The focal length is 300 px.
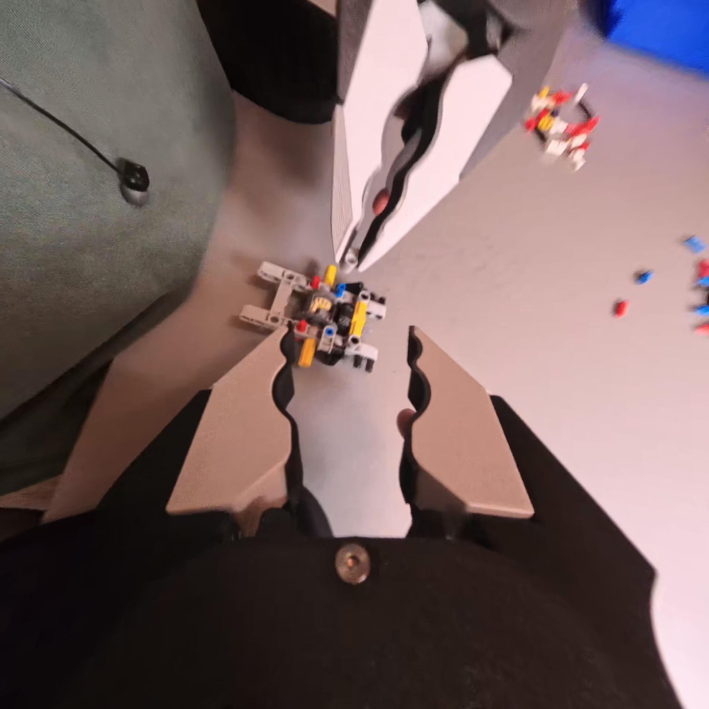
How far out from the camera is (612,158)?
0.299m

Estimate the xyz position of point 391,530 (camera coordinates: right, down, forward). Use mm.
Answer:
(21, 100, 169)

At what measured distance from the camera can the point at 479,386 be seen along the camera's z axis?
9.5 centimetres

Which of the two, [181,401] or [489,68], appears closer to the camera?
[489,68]

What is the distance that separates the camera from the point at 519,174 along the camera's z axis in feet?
0.903

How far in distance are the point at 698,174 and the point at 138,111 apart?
0.499 metres

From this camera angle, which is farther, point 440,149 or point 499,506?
point 440,149

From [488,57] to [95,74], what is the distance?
0.178m

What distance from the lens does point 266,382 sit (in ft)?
0.312

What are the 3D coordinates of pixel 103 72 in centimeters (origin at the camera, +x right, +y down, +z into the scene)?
(-12.1, -13.6, 14.4)

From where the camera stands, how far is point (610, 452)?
0.199m

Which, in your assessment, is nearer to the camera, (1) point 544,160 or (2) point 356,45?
(2) point 356,45

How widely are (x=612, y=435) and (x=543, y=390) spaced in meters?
0.055

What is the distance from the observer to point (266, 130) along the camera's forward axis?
0.252m

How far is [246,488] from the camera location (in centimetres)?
6.4

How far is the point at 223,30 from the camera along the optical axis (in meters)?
0.255

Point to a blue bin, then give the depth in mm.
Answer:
(660, 27), 344 mm

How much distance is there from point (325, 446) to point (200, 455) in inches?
4.44
